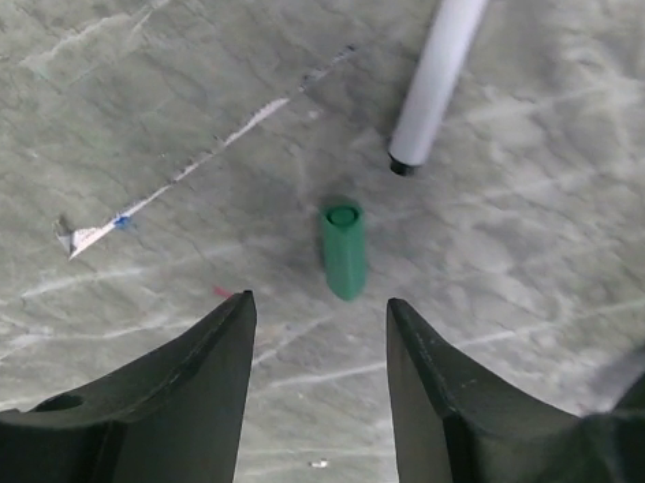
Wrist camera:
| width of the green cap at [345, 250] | 0.5in |
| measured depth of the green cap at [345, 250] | 6.4in |
